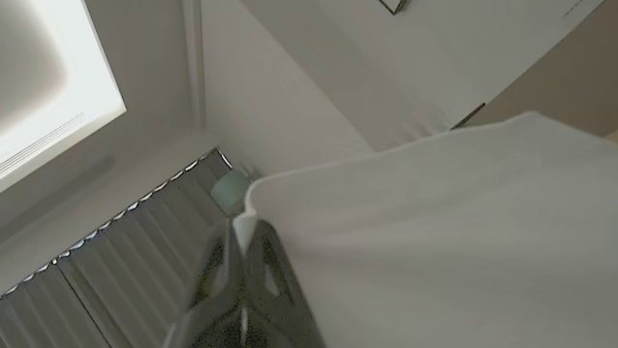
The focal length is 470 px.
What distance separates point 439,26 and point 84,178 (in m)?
2.66

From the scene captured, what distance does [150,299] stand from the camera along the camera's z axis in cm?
332.9

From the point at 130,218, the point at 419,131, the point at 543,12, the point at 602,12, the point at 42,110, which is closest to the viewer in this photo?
the point at 602,12

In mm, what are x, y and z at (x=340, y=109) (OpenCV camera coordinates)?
(121, -262, 1967)

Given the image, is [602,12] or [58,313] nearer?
[602,12]

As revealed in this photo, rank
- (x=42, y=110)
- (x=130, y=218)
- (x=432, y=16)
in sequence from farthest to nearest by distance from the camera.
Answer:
(x=130, y=218) > (x=42, y=110) > (x=432, y=16)

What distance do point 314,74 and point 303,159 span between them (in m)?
0.64

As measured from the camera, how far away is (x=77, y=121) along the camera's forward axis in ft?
9.01

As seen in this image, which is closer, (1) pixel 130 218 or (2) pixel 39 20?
(2) pixel 39 20

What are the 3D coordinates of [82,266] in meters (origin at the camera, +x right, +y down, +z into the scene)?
(-1.694, 0.691, 3.319)

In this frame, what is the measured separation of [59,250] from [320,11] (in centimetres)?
258.4

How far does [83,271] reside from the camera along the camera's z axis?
3306 millimetres

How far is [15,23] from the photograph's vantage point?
6.450 ft

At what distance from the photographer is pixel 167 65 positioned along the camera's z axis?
2.86 meters

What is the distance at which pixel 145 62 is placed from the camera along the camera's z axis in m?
2.71

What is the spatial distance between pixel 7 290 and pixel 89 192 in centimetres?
93.2

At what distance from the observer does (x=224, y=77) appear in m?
2.75

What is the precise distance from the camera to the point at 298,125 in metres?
2.34

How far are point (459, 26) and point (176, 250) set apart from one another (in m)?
2.62

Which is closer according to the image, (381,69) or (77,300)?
(381,69)

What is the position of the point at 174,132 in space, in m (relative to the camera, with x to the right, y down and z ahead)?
(-1.061, -0.332, 3.648)

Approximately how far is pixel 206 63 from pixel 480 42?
5.667ft

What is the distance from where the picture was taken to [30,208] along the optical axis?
3.08m
